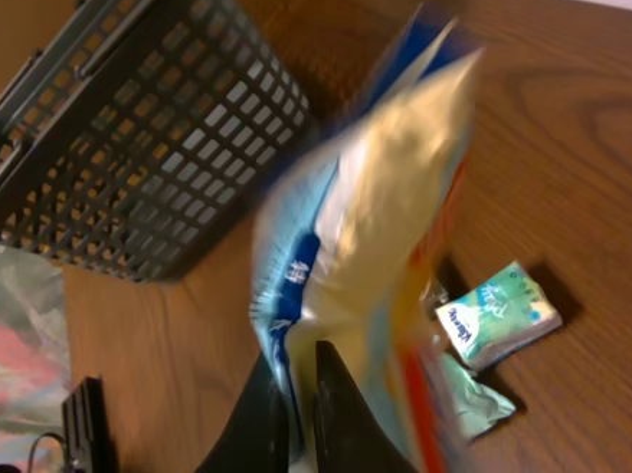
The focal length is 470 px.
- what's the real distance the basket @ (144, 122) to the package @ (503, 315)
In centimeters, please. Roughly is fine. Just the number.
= 37
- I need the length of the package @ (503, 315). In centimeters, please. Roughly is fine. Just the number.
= 7
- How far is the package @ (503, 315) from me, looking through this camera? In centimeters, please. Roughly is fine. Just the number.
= 33
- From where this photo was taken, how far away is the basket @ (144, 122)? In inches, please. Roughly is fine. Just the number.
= 19
